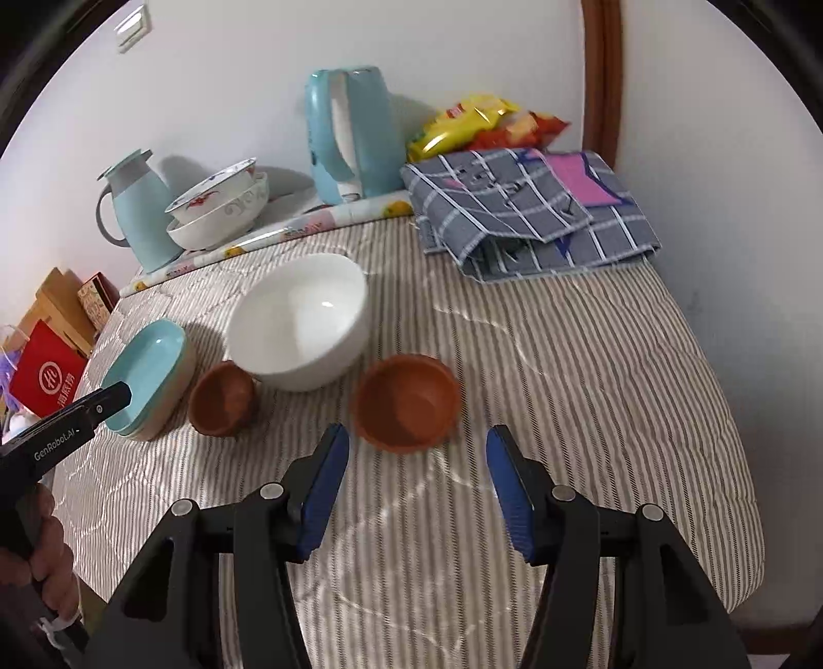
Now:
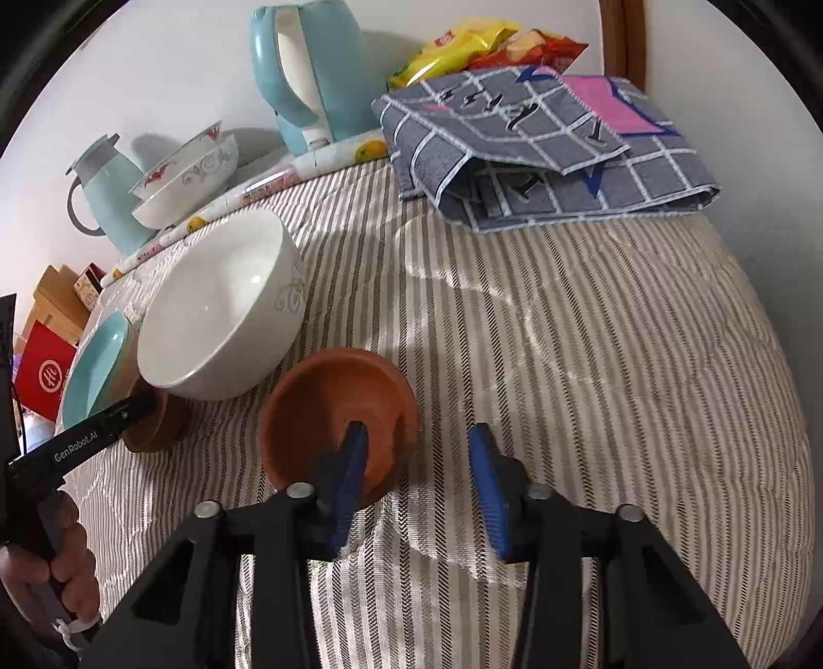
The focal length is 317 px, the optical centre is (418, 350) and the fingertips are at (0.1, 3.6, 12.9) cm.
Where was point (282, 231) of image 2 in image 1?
[364, 275]
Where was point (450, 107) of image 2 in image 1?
[464, 183]
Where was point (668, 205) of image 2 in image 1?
[619, 260]
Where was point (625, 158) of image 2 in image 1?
[589, 226]
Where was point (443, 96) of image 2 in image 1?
[458, 172]
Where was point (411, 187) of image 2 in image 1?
[434, 245]
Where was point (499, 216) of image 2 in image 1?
[498, 272]
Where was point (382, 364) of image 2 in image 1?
[443, 368]
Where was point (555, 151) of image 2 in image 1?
[538, 223]
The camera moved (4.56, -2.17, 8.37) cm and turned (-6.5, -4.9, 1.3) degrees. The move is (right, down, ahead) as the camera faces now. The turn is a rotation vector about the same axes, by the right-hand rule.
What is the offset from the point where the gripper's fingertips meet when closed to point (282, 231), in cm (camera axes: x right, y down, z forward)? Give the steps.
Same point in image 1: (364, 275)
Lens distortion: too large to triangulate
Estimated depth ~ 14.1 cm
Right of the camera ~ -6.8 cm
Down from the camera ~ -6.0 cm
From the fingertips = (right, down, depth) - fingertips = (-6.8, -6.0, 14.1) - (0.1, 3.6, 12.9) = (-6.9, -9.6, 1.2) cm
Would closing now pinch that exact spot? no
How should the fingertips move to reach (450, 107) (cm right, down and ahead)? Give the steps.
Same point in image 1: (464, 183)
Lens distortion: noticeable, but triangulation still works here
With the camera's turn undone = (464, 183) rotated by (6.5, 4.9, -1.3) degrees = (492, 129)
Disparity in x = 492 - 450 = 42 px
Pixels from centre = 492 - 418 = 74 px
Depth = (focal length * move right - pixels from centre * move ahead) / disparity = (317 * 4.56 - 74 * 8.37) / 42 = (1445.52 - 619.38) / 42 = 826.14 / 42 = 19.7 cm
Right of the camera ~ 2.6 cm
Down from the camera ~ -19.3 cm
From the fingertips = (right, down, depth) - fingertips = (2.6, -19.3, 19.7) - (0.1, 3.6, 12.9) = (2.5, -22.9, 6.8) cm
Would closing now pinch that exact spot? no
